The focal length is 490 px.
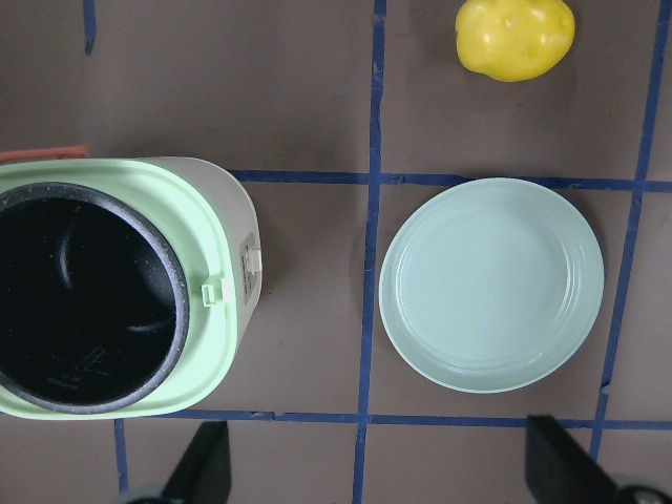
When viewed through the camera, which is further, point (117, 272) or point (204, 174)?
point (117, 272)

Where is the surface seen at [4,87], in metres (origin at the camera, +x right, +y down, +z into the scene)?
(-0.295, -0.141, 0.421)

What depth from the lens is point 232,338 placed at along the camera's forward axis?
29.7cm

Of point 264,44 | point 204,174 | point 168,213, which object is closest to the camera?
point 168,213

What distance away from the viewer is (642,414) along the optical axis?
0.49 meters

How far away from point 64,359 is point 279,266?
190mm

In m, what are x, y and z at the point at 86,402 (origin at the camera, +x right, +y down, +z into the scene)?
(-0.159, 0.096, 0.301)

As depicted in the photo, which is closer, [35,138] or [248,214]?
[248,214]

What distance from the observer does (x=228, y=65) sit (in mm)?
417

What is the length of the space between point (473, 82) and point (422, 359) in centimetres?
25.4

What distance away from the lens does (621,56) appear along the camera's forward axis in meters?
0.41

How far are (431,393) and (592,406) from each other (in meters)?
0.16

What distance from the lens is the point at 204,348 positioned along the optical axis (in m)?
0.30

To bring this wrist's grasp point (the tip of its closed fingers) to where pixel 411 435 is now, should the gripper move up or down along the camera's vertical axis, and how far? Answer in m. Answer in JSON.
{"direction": "down", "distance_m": 0.130}

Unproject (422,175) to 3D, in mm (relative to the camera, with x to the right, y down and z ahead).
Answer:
(72, -66, 437)

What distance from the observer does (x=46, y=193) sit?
262 mm

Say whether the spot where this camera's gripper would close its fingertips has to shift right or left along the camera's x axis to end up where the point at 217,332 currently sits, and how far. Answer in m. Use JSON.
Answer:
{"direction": "left", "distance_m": 0.086}

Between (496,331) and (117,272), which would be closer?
(117,272)

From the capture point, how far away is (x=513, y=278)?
17.71 inches

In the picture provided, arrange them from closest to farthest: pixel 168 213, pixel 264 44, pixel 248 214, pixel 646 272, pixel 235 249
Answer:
pixel 168 213
pixel 235 249
pixel 248 214
pixel 264 44
pixel 646 272

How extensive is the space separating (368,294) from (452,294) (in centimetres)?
7.8

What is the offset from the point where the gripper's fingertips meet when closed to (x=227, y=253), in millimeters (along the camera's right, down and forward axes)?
(-78, -57, 126)

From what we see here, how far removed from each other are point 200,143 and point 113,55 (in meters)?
0.10

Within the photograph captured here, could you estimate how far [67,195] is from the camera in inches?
10.31

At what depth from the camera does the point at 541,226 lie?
434 millimetres

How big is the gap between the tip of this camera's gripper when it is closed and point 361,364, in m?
0.32

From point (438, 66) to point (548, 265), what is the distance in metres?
0.20
